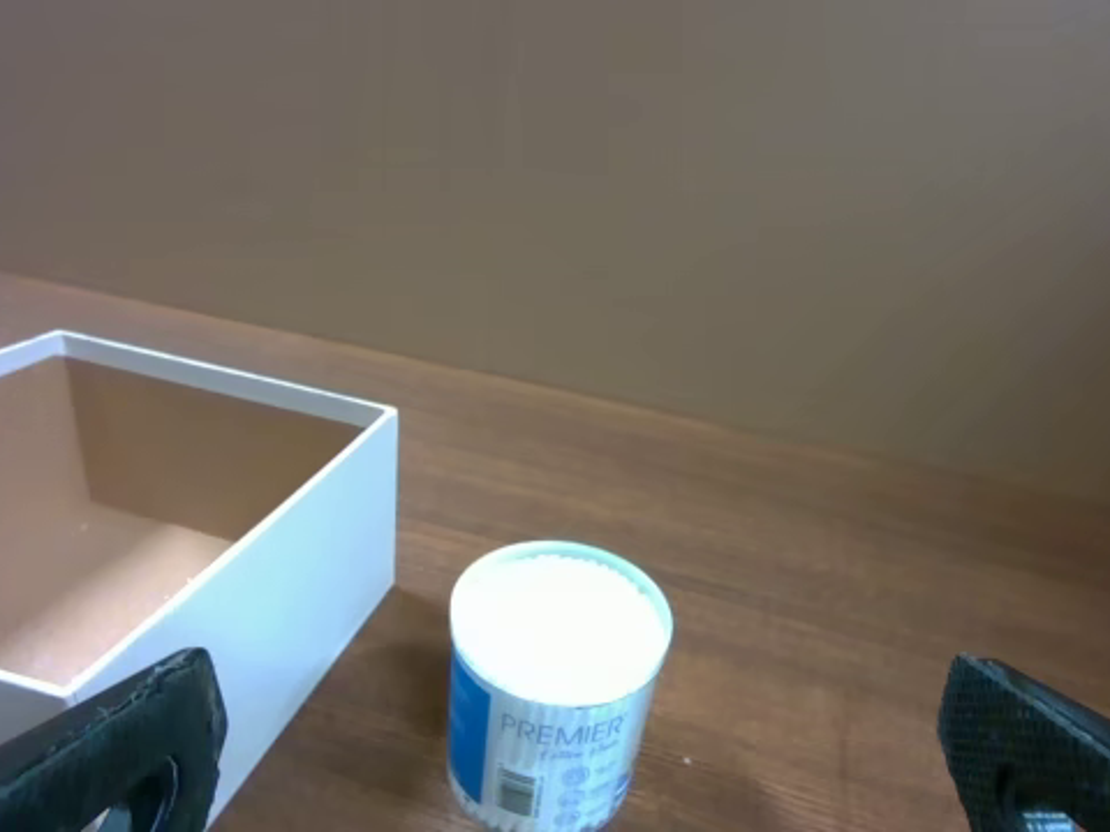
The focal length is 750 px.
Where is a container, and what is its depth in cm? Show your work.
Pixel: (544, 729)
Endpoints: (452, 684), (651, 688)
Apparent span = √((651 − 452)² + (688 − 684)²) = 199 px
Actual span ≈ 6.8 cm
Distance from the camera = focal length × actual span ÷ apparent span = 750 × 6.8 ÷ 199 = 25.6 cm
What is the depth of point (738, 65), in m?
0.52
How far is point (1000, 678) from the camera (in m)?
0.09
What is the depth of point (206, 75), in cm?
59.3
